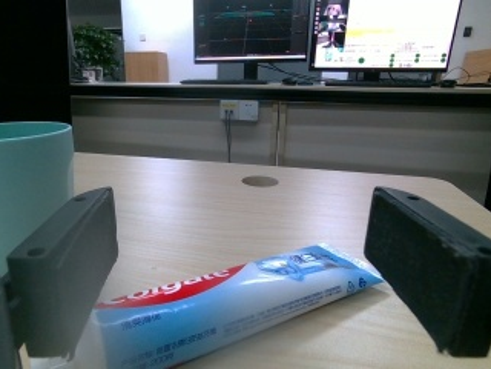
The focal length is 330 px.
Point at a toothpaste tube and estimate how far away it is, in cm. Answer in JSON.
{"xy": [152, 328], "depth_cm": 14.8}
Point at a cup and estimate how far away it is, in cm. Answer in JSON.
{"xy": [2, 162], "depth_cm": 19.5}
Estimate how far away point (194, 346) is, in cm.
15.6
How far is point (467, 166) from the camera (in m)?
1.341
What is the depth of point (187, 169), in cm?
50.5
